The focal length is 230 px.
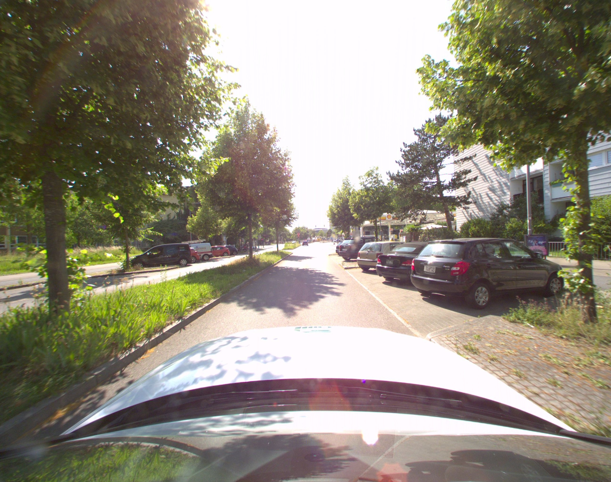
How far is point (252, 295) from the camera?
6.70m

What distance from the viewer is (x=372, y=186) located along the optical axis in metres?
14.3

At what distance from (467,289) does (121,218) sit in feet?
24.4

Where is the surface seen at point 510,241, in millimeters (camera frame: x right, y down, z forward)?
(4722, 45, 5372)

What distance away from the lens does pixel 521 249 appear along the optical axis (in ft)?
18.2

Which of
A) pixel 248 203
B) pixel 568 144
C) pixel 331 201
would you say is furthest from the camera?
pixel 331 201

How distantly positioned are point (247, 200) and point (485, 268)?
10631 mm

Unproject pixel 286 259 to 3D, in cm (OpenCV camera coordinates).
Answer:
(-192, 164, 1927)

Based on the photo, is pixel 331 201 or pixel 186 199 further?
pixel 331 201

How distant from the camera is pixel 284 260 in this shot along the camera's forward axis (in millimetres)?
17738

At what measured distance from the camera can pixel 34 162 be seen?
10.1ft

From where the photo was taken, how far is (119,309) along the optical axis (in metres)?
3.77

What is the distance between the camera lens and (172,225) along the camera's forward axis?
1746 inches

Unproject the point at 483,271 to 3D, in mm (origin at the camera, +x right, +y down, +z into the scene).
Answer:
(3703, 670, 4876)

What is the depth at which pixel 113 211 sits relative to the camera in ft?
15.4

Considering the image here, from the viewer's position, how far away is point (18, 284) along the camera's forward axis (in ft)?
38.3

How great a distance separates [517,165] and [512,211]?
60.0ft

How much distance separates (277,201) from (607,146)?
39.9ft

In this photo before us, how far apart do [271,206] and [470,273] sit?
36.0 ft

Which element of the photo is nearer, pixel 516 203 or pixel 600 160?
pixel 600 160

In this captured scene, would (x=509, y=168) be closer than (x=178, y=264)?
Yes

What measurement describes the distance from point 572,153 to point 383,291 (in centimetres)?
467

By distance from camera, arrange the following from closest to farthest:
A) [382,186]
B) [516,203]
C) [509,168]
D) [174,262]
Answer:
[509,168] → [382,186] → [174,262] → [516,203]
